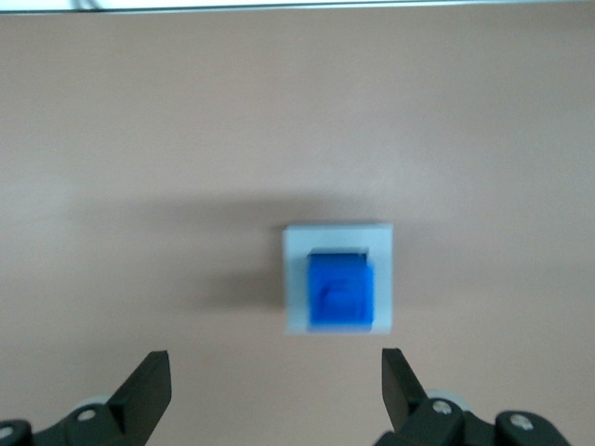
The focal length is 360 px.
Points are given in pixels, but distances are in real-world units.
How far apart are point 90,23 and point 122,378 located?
15.58 inches

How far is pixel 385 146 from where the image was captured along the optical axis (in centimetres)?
38.2

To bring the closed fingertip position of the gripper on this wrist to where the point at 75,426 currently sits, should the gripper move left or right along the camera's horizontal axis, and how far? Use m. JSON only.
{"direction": "left", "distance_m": 0.049}

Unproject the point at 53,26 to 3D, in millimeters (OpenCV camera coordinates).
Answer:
(-270, -215, 386)

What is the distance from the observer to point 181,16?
1.248 feet

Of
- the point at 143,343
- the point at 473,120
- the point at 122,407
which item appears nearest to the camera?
the point at 122,407

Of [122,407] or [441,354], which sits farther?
[441,354]

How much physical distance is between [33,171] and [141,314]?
201 millimetres

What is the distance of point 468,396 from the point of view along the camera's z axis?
39.3 centimetres

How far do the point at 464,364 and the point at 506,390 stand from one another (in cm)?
5.4

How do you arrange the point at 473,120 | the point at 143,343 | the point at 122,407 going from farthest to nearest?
the point at 143,343
the point at 473,120
the point at 122,407

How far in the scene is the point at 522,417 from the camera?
8.8 cm

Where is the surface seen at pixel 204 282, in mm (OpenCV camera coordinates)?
(-108, 66, 399)

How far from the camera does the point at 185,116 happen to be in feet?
1.274

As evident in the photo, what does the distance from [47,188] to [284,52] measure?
0.993 feet

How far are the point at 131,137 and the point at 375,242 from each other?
286mm

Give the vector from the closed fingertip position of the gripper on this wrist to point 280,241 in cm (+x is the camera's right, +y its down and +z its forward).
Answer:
(-1.4, -3.4, 23.8)

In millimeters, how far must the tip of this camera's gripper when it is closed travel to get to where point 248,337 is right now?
260

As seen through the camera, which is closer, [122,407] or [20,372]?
[122,407]

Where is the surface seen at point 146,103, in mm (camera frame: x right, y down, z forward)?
(-170, -131, 389)

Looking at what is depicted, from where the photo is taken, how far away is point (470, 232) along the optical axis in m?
0.384

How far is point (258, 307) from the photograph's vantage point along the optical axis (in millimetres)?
398

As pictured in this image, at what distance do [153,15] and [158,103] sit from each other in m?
0.094

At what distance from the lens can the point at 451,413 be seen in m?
0.091

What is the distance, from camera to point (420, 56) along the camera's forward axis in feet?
1.229

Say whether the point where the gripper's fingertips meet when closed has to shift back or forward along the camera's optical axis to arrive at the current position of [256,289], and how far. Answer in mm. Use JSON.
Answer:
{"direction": "forward", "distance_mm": 242}

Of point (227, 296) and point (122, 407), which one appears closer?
point (122, 407)
